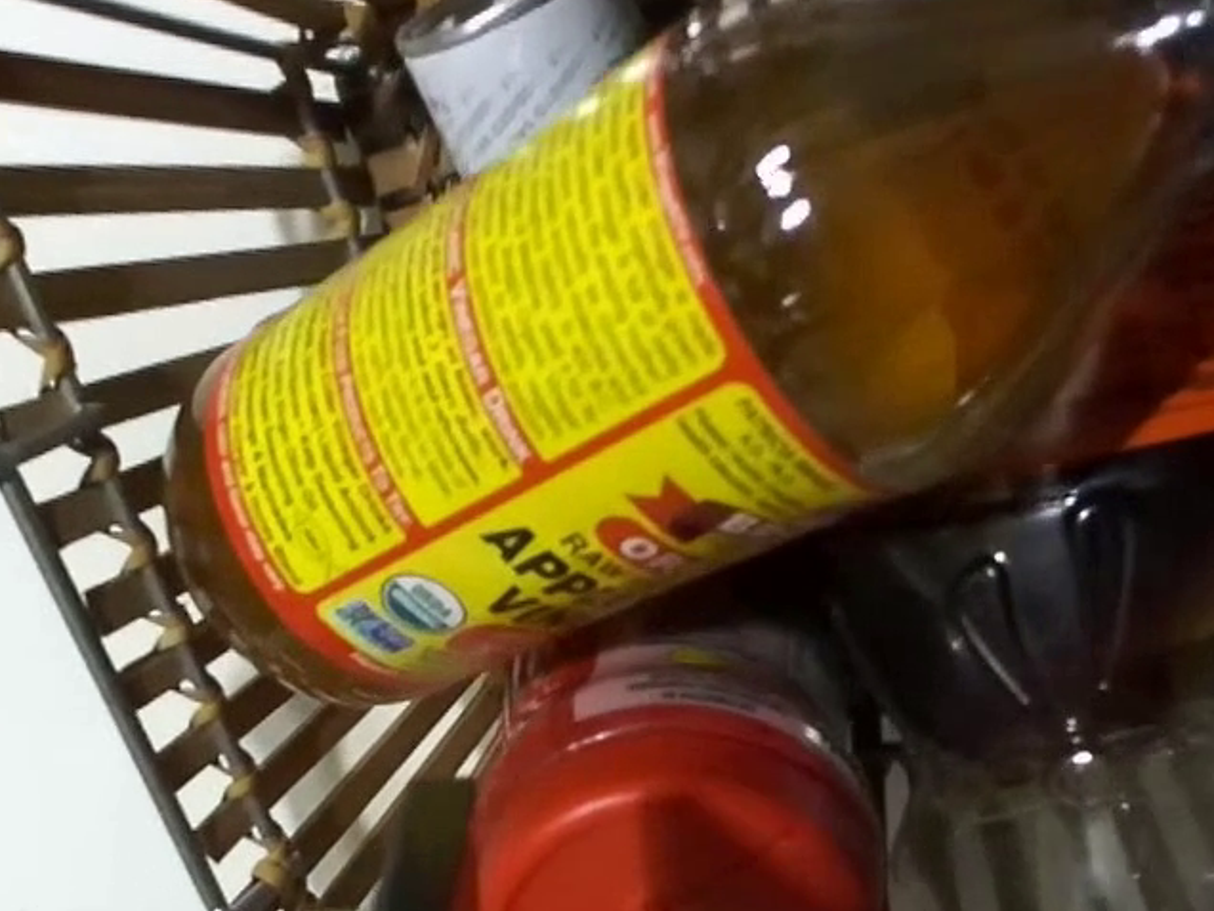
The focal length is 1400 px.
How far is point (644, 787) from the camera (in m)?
0.200
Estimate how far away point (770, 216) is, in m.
0.161
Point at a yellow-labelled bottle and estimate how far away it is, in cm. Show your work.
Location: (512, 363)
Opposite edges: (596, 85), (893, 497)
Apparent size = √((893 − 596)² + (497 − 85)²) = 508 px
True size ≈ 6.5 cm
Depth = focal length × true size / apparent size = 1400 × 6.5 / 508 = 17.9 cm
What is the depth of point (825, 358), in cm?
16.6
